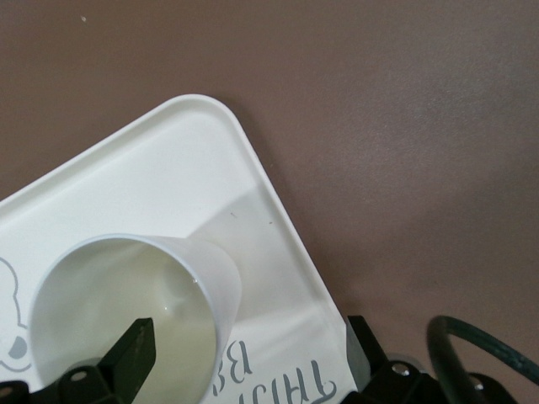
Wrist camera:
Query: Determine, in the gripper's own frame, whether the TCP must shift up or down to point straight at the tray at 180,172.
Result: up
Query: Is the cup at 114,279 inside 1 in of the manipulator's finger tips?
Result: no
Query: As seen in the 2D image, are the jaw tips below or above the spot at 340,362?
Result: above
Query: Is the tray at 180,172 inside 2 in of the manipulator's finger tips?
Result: no
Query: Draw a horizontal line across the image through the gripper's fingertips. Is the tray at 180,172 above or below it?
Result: above
